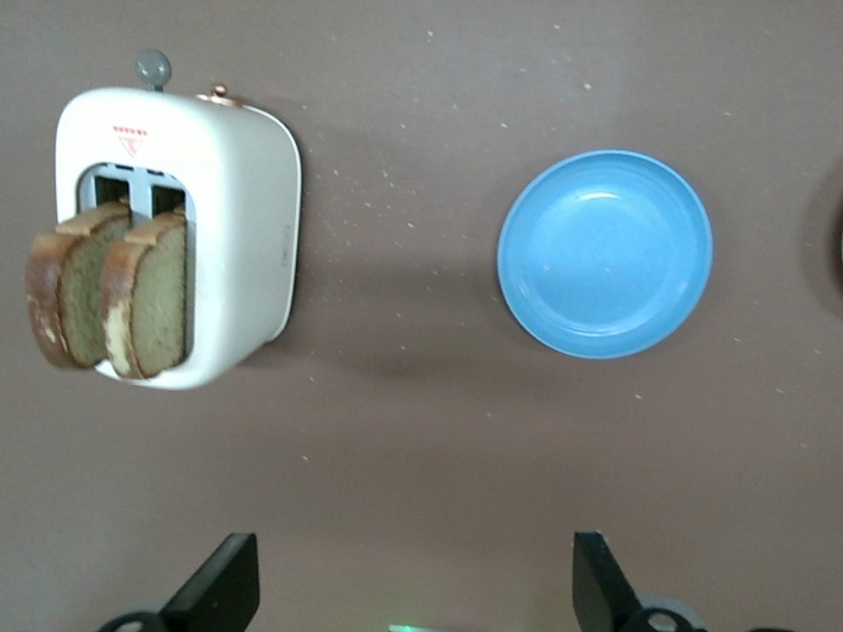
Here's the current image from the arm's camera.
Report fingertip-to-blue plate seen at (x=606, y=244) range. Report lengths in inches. 16.7 inches
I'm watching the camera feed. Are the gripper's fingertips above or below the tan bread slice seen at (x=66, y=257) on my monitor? below
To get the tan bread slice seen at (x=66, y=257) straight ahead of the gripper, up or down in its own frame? up
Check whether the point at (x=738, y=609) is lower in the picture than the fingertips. yes
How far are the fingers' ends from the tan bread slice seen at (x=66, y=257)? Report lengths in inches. 12.1 inches
